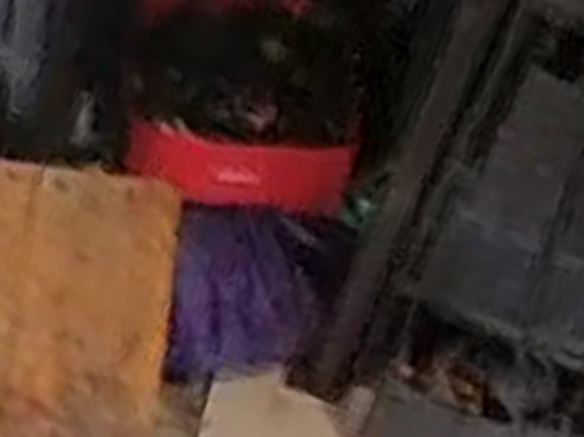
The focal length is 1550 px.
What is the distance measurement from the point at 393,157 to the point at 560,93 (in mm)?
366

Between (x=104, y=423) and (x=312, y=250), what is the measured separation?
1.377ft

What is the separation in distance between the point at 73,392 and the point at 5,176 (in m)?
0.172

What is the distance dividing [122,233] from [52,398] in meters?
0.141

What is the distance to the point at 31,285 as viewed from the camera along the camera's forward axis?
41.80 inches

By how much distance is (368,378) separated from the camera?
148.3 cm

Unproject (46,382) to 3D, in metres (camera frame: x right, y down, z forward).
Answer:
(-0.165, 0.111, 1.034)

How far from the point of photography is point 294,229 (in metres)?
1.393

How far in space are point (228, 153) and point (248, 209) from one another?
2.11 inches

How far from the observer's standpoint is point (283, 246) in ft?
4.596

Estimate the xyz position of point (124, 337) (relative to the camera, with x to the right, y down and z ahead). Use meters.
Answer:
(-0.115, 0.082, 1.065)

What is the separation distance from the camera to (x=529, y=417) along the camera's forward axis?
1.289 m

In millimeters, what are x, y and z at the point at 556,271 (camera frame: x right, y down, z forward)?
(193, 39, 1180)

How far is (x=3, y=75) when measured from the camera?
1.125 m

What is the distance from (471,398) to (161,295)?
1.161 feet

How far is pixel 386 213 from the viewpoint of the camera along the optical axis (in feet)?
4.566

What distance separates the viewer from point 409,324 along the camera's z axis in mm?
1457

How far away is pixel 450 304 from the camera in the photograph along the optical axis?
1308mm
